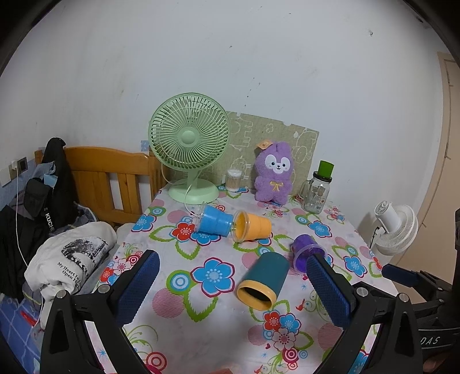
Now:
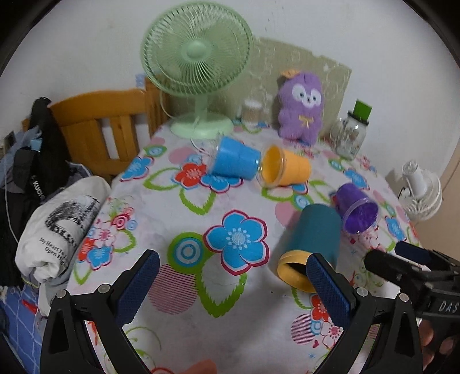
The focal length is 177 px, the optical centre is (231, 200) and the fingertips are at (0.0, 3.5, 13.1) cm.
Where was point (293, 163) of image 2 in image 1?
[256, 224]
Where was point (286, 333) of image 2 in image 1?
[244, 337]
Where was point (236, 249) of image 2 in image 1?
[212, 282]
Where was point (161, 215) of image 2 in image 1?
[162, 258]
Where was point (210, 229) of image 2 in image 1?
[195, 269]
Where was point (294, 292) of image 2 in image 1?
[251, 310]
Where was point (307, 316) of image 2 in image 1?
[260, 326]
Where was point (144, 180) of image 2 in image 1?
[149, 233]
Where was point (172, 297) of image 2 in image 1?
[168, 307]
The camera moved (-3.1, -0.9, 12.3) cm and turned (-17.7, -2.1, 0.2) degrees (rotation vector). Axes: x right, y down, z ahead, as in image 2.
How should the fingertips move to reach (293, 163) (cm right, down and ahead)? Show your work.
Same point in image 1: (256, 224)
Lens distortion: too large to triangulate
Depth ≈ 27.3 cm
Right of the camera ≈ 10.2 cm
Down from the camera ≈ -6.1 cm
From the fingertips = (right, down, depth) − fingertips = (10.2, -6.1, 27.3) − (0.0, 3.5, 13.1) = (10.2, -9.6, 14.2) cm
Between the fingers? no
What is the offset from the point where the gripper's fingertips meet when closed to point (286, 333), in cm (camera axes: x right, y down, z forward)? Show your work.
Same point in image 1: (244, 337)
Lens distortion: large, but it mostly cancels out here
With the camera's turn undone = (244, 337) rotated by (17.7, 2.1, -0.2) degrees = (248, 265)
Shift in y = 265 − 333 = -68 px
Pixels from centre = 265 − 200 = 65 px
Depth = (focal length × move down − pixels from centre × move ahead) ÷ shift = (177 × (-0.9) − 65 × 12.3) ÷ (-68) = (-159.3 − 799.5) ÷ (-68) = -958.8 ÷ (-68) = 14.1 cm
Right of the camera ≈ 5.7 cm
Down from the camera ≈ 14.0 cm
From the fingertips = (right, down, depth) − fingertips = (5.7, 14.0, 14.1) − (0.0, 3.5, 13.1) = (5.7, 10.5, 1.0) cm
Between the fingers? no
